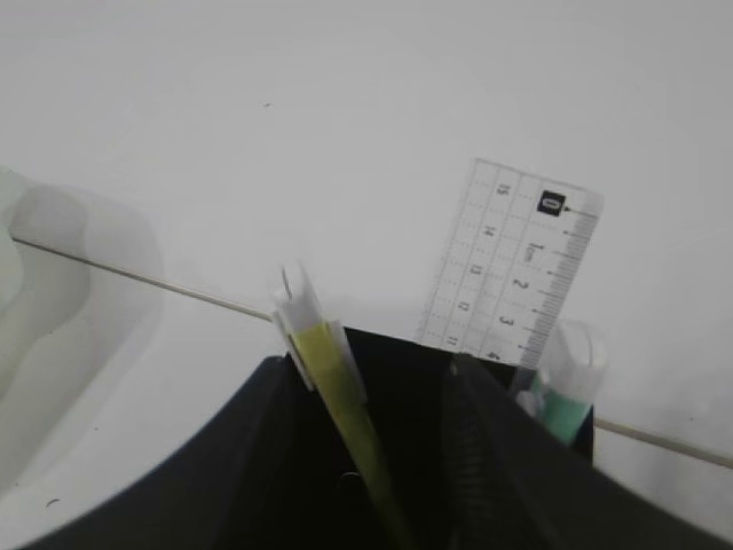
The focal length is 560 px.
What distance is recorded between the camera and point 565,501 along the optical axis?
6.8cm

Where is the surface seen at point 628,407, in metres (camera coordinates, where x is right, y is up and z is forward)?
(0.106, -0.063, 0.231)

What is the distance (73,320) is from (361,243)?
0.154 meters

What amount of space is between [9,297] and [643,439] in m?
0.264

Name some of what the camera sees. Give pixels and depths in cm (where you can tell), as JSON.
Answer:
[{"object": "clear ruler", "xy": [512, 267]}, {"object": "yellow-bodied knife", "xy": [340, 391], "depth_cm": 14.1}]

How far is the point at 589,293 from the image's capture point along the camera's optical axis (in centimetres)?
27.1

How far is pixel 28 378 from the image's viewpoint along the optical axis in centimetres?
26.8

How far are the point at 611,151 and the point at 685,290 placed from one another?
109 mm

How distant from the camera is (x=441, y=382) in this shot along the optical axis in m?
0.139

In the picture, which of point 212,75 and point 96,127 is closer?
point 96,127

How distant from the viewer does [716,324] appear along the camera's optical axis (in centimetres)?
25.3

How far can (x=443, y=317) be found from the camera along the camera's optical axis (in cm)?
13.5

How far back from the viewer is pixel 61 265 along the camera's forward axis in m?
0.320

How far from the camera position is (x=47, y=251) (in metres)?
0.329

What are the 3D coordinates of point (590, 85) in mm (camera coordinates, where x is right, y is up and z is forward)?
(154, 117, 392)

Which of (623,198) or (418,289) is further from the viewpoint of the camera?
(623,198)

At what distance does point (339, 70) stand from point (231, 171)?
134 mm

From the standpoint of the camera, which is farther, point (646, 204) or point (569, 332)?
point (646, 204)
